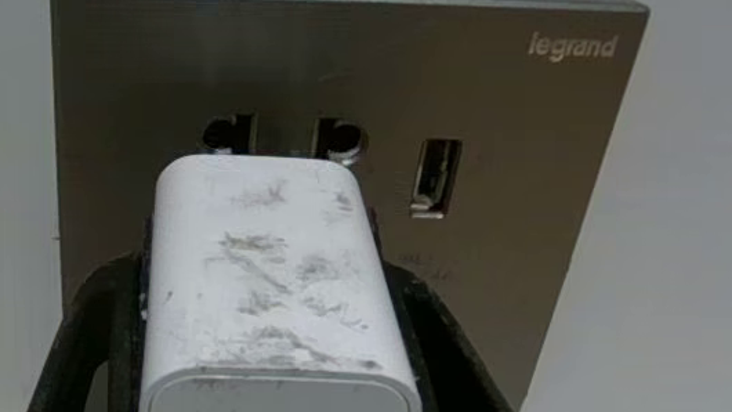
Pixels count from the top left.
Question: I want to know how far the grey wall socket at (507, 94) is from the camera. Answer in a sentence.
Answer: The distance from the camera to the grey wall socket at (507, 94) is 14.0 cm.

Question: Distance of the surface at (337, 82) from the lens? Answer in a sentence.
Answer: The camera is separated from the surface at (337, 82) by 13.3 cm.

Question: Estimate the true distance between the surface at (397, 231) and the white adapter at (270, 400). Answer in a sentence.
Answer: From the surface at (397, 231) to the white adapter at (270, 400) it is 6.2 cm.

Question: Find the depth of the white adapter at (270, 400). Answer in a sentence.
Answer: Along the camera's viewing axis, the white adapter at (270, 400) is 8.9 cm out.

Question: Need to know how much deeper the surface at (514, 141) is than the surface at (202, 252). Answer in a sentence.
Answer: With the surface at (202, 252) set to zero depth, the surface at (514, 141) sits at 4.3 cm.

